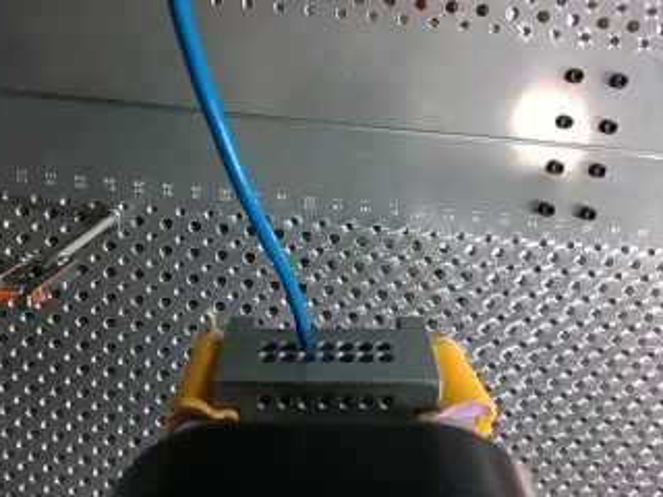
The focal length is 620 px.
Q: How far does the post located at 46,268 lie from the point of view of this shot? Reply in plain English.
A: The depth of the post located at 46,268 is 32.1 cm.
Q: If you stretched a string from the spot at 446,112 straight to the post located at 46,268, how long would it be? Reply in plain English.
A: Taking depth into account, the spot at 446,112 and the post located at 46,268 are 26.9 cm apart.
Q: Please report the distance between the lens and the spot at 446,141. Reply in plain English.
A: The spot at 446,141 has a depth from the camera of 43.3 cm.
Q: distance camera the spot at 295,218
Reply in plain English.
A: Judging by eye, the spot at 295,218 is 44.9 cm from the camera.
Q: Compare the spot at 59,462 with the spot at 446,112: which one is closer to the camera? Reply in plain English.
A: Comparing the spot at 59,462 with the spot at 446,112, the nearer to the camera is the spot at 446,112.
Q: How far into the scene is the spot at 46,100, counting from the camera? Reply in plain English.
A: Judging by eye, the spot at 46,100 is 41.7 cm from the camera.
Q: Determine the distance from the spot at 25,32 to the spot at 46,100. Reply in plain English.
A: Taking depth into account, the spot at 25,32 and the spot at 46,100 are 4.3 cm apart.
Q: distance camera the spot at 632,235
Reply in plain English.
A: The spot at 632,235 is at a depth of 45.6 cm.
